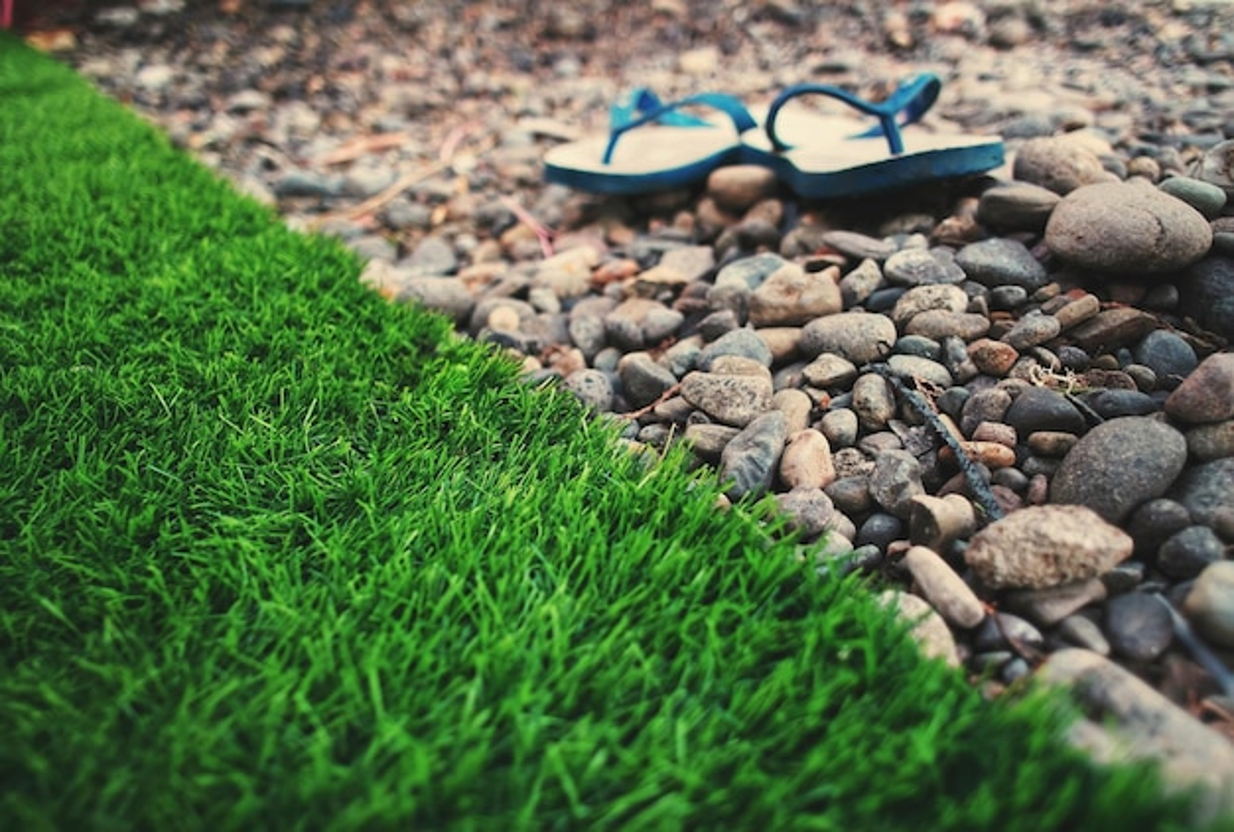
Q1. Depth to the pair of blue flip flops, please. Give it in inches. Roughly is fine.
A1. 29 inches.

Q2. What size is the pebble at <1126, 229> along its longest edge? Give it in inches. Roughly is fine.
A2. 4 inches.

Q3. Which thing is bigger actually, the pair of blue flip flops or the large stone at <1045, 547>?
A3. The pair of blue flip flops.

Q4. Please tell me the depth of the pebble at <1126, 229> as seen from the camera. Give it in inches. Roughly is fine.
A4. 21 inches.

